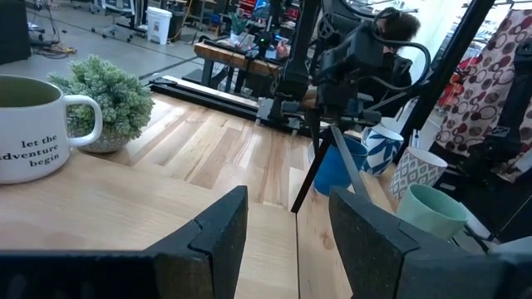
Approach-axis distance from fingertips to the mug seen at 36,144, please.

0.161 meters

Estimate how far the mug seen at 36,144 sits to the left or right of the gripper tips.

left by 0.247 meters

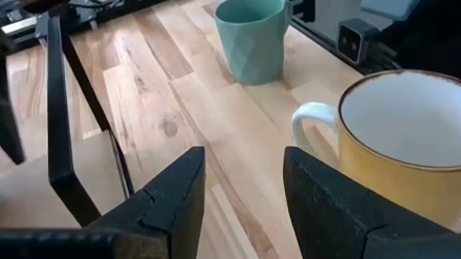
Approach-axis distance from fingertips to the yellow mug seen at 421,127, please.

0.122 meters

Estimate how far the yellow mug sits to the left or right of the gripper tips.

right by 0.133 meters

